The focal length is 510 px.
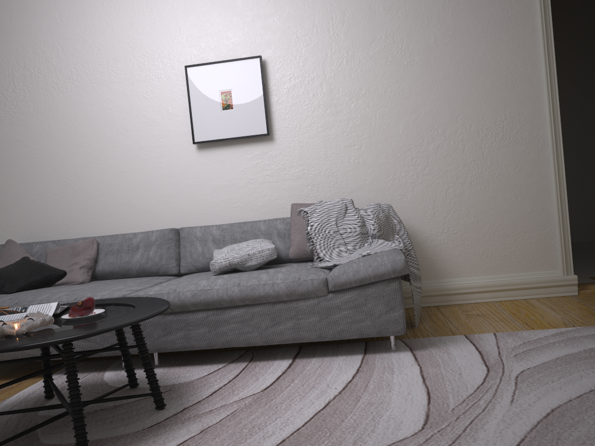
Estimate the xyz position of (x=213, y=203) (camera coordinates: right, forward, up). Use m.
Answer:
(-0.78, 3.86, 0.15)

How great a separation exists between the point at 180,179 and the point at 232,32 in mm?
1151

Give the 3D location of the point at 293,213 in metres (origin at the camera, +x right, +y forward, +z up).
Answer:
(-0.16, 3.37, 0.06)

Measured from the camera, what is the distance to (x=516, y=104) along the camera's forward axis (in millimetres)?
3576

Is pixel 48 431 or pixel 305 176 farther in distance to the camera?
pixel 305 176

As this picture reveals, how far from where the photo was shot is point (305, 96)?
3.74 metres

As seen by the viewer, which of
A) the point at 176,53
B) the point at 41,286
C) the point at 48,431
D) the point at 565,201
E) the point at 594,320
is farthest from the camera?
the point at 176,53

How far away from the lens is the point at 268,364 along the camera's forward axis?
265 cm

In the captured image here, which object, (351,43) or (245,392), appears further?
(351,43)

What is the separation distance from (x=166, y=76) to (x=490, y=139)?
2411 millimetres

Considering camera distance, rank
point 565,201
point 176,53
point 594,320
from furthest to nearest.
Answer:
point 176,53
point 565,201
point 594,320

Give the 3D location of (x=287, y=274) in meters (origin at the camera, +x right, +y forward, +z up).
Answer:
(-0.16, 2.74, -0.27)

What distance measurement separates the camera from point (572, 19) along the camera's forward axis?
667 centimetres

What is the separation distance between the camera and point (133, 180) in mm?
3923

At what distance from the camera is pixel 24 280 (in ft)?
10.4

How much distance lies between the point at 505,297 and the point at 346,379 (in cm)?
179

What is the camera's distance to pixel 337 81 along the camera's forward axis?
3712 millimetres

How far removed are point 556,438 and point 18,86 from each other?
14.0 feet

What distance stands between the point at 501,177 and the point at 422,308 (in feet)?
3.52

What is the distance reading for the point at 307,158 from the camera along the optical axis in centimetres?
376

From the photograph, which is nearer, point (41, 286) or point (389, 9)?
point (41, 286)

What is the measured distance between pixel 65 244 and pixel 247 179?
1.37 meters

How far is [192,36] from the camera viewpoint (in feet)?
12.5
